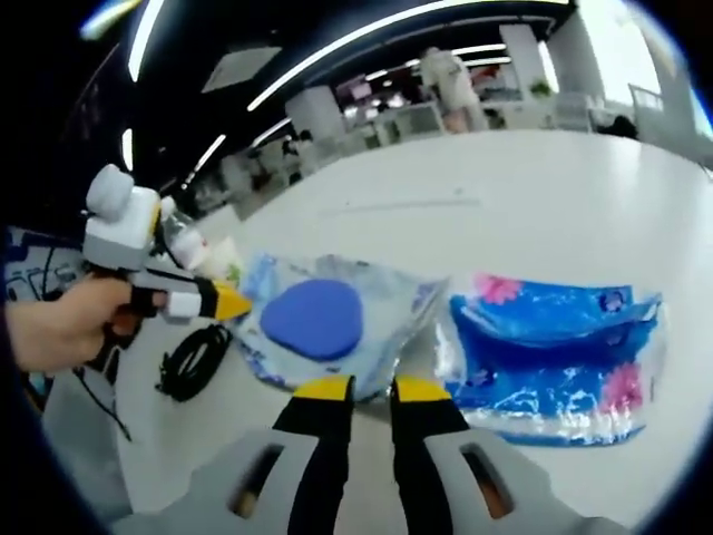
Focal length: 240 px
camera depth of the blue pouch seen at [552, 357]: 9 centimeters
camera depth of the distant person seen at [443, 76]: 158 centimeters
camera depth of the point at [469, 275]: 18 centimeters
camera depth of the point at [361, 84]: 254 centimeters
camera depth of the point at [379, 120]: 298 centimeters
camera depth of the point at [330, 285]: 21 centimeters
